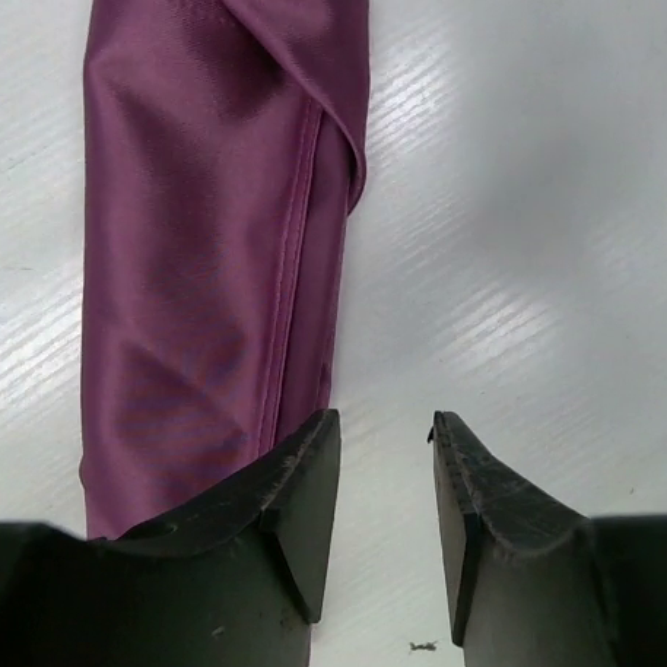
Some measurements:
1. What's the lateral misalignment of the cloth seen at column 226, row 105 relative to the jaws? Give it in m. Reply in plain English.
From here, 0.051 m left.
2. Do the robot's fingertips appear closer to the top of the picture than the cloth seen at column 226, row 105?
No.
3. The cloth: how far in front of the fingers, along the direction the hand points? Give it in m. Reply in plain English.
0.093 m along the approach axis.
